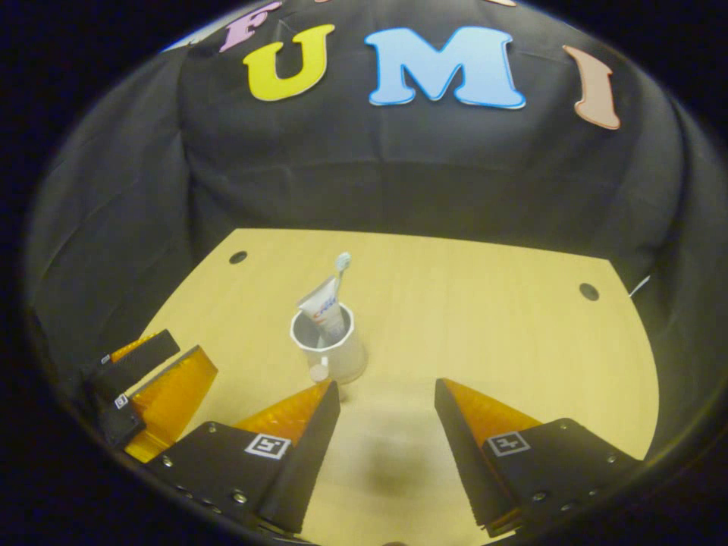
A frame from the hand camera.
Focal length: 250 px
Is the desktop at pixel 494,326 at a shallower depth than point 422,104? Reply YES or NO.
YES.

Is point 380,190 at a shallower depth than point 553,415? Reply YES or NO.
NO.

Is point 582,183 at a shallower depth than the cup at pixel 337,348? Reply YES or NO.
NO.

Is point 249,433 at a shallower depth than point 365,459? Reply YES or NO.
YES.

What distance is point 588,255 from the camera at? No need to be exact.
0.48 m or so.

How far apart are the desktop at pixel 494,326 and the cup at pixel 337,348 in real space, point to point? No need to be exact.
I get 0.26 m.

